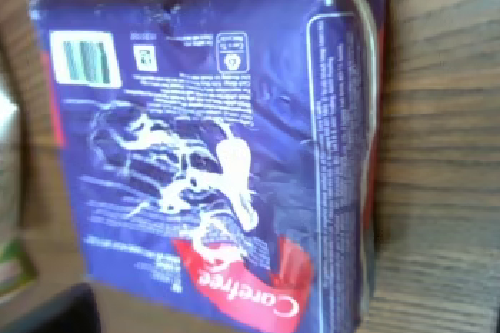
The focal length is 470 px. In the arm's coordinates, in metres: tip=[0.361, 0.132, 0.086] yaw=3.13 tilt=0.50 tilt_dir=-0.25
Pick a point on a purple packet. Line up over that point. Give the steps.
Purple packet: at (216, 77)
Where the gripper would land: (414, 165)
Gap right in the picture ≈ -0.050 m
Gap up in the picture ≈ 0.036 m
Picture right, in the arm's axes = (cos(yaw), sin(yaw)) = (cos(3.13), sin(3.13)) = (-1.000, 0.012)
Picture up, in the arm's axes = (-sin(yaw), cos(yaw)) = (-0.012, -1.000)
Move = gap right · picture right + gap up · picture up = -0.050 · (-1.000, 0.012) + 0.036 · (-0.012, -1.000) = (0.050, -0.037) m
Goal = tip + move = (0.361, 0.132) + (0.050, -0.037) = (0.411, 0.095) m
Distance to move = √(0.050² + (-0.037)²) = 0.062 m
Lined up before the move (within 0.02 m)? 0.062 ≥ 0.02, so no
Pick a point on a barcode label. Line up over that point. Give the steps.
Barcode label: at (86, 65)
Where the gripper would land: (414, 165)
Gap right in the picture ≈ -0.108 m
Gap up in the picture ≈ 0.037 m
Picture right, in the arm's axes = (cos(yaw), sin(yaw)) = (cos(3.13), sin(3.13)) = (-1.000, 0.012)
Picture up, in the arm's axes = (-sin(yaw), cos(yaw)) = (-0.012, -1.000)
Move = gap right · picture right + gap up · picture up = -0.108 · (-1.000, 0.012) + 0.037 · (-0.012, -1.000) = (0.108, -0.038) m
Goal = tip + move = (0.361, 0.132) + (0.108, -0.038) = (0.469, 0.094) m
Distance to move = √(0.108² + (-0.038)²) = 0.114 m
Lined up before the move (within 0.02 m)? 0.114 ≥ 0.02, so no
